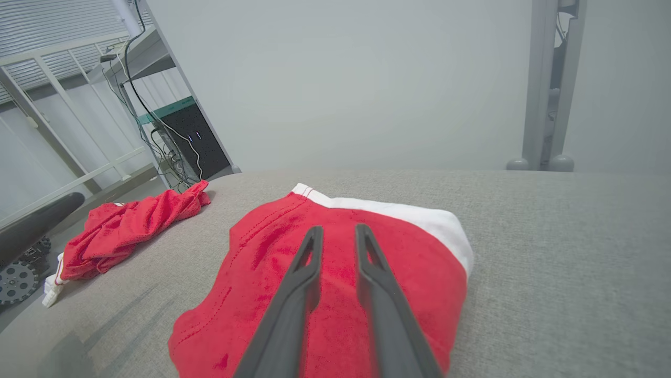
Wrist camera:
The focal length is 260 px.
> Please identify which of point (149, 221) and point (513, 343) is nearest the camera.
point (513, 343)
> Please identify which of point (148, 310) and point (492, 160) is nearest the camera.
point (148, 310)
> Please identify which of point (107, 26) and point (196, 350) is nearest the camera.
point (196, 350)
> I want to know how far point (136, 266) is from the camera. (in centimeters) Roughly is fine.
33
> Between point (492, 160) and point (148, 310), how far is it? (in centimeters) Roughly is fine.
63
